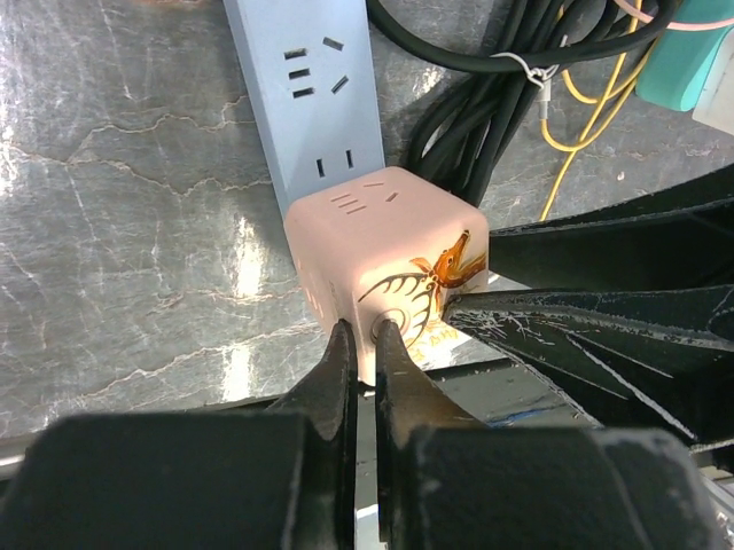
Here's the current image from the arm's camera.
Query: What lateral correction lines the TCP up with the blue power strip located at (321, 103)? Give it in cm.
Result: Left: 1.7 cm
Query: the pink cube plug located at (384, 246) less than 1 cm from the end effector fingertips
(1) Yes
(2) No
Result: 2
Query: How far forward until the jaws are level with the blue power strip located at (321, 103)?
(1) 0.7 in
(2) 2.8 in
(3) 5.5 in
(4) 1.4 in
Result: 2
